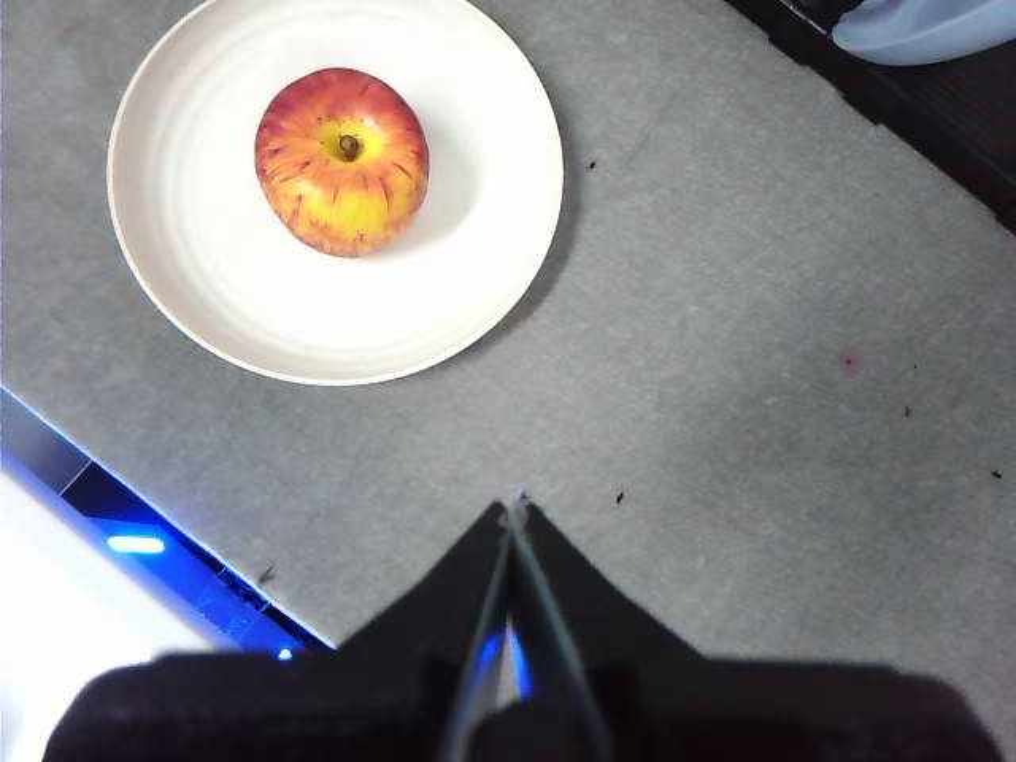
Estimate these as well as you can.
Is the apple less broad than 0.09 meters? Answer yes or no.
yes
which way does the apple move in the image to get to the plate seen at <294, 313>, up or down?
down
For horizontal centring in the photo, must the apple travel left or right?
right
Move the plate seen at <294, 313>, not the camera: which way, horizontally, gets it centred in the image?
right
